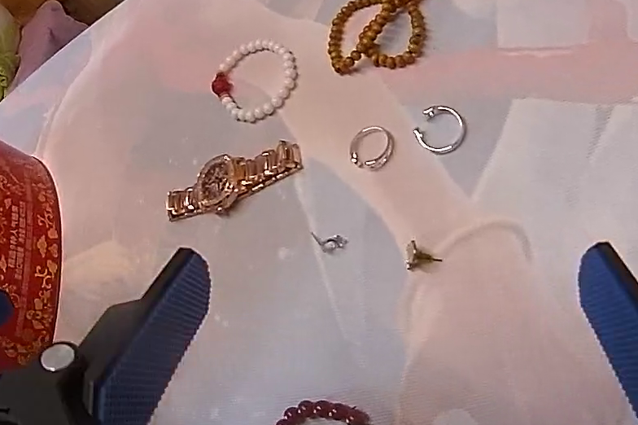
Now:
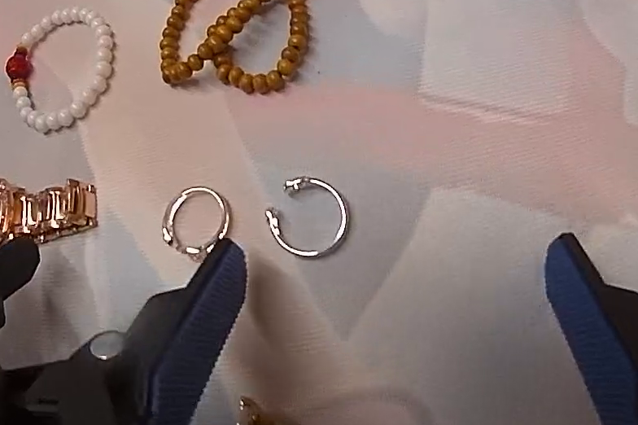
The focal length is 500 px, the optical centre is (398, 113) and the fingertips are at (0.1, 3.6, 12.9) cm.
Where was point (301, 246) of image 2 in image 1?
[438, 145]
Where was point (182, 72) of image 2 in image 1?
[347, 63]
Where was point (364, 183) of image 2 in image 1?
[471, 104]
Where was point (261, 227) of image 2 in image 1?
[412, 141]
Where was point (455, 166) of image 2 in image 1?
[525, 85]
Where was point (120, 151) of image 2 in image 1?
[312, 119]
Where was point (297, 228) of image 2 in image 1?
[434, 136]
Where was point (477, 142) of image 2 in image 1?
[537, 69]
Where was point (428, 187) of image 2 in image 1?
[510, 100]
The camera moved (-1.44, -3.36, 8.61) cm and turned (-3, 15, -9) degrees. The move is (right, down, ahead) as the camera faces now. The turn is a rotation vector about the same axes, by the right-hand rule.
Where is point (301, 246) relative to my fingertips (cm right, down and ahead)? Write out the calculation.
In image 1: (438, 145)
Lens distortion: small
With the camera's turn undone = (438, 145) rotated by (3, -15, 9) degrees = (303, 115)
Shift in y = 115 - 246 = -131 px
Pixels from centre = 115 - 113 = 2 px
Depth = (focal length × move down - pixels from centre × move ahead) / shift = (500 × (-3.36) - 2 × 8.61) / (-131) = (-1680 - 17.22) / (-131) = -1697.22 / (-131) = 13.0 cm
Right of the camera ≈ -2.6 cm
Down from the camera ≈ 3.6 cm
Offset = (right, down, depth) - fingertips = (-2.6, 3.6, 13.0) - (0.1, 3.6, 12.9) = (-2.7, 0.0, 0.1) cm
Between the fingers? maybe
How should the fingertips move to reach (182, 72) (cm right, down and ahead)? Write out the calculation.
In image 1: (347, 63)
Lens distortion: large, but it has little effect on this depth
With the camera's turn undone = (347, 63) rotated by (3, -15, 9) degrees = (219, 14)
Shift in y = 14 - 72 = -58 px
Pixels from centre = 14 - 113 = -99 px
Depth = (focal length × move down - pixels from centre × move ahead) / shift = (500 × (-3.36) - (-99) × 8.61) / (-58) = (-1680 - (-852.39)) / (-58) = -827.61 / (-58) = 14.3 cm
Right of the camera ≈ -6.6 cm
Down from the camera ≈ -1.3 cm
Offset = (right, down, depth) - fingertips = (-6.6, -1.3, 14.3) - (0.1, 3.6, 12.9) = (-6.7, -4.9, 1.4) cm
Between the fingers? no
